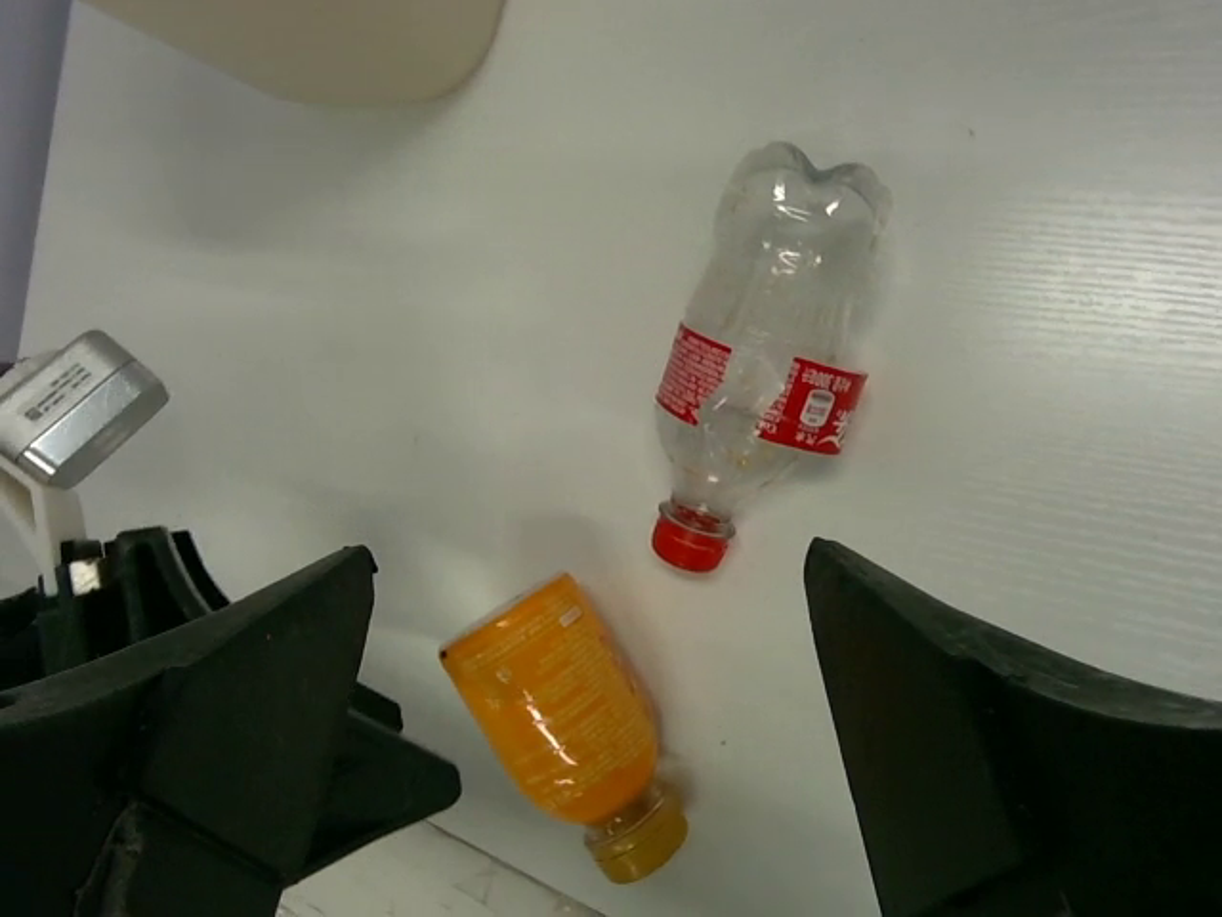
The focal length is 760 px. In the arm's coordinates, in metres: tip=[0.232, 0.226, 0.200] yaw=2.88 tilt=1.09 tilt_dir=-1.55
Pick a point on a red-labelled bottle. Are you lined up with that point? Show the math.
Red-labelled bottle: pixel (764, 392)
Spot straight below the gripper: (814, 565)
Error right in the image ≈ 0.001 m
Error up in the image ≈ 0.059 m
Image right, in the arm's axes = (cos(yaw), sin(yaw)) = (cos(2.88), sin(2.88)) = (-0.966, 0.259)
Image up, in the arm's axes = (-sin(yaw), cos(yaw)) = (-0.259, -0.966)
Move = error right × image right + error up × image up = 0.001 × (-0.966, 0.259) + 0.059 × (-0.259, -0.966) = (-0.016, -0.057) m
Target = tip + move = (0.232, 0.226) + (-0.016, -0.057) = (0.216, 0.169) m
Distance to move = √((-0.016)² + (-0.057)²) = 0.059 m
Lined up (within 0.02 m)? 0.059 ≥ 0.02, so no
